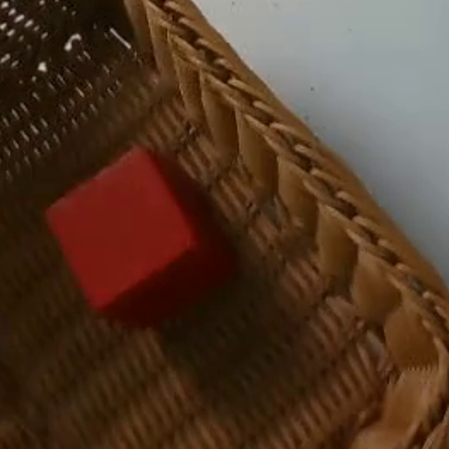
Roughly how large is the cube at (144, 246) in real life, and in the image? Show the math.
True size: about 7.0 cm
Edges: (96, 174), (185, 306)
Size in the image = sqrt((185 - 96)^2 + (306 - 174)^2) = 159 px
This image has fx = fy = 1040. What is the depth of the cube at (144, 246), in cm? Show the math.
Depth = focal length * true size / size in the image = 1040 * 7.0 / 159 = 45.8 cm
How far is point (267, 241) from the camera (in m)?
0.469
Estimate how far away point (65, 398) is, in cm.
46.2
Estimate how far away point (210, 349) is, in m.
0.456
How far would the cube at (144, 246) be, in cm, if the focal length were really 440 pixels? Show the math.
Depth = focal length * true size / size in the image = 440 * 7.0 / 159 = 19.4 cm
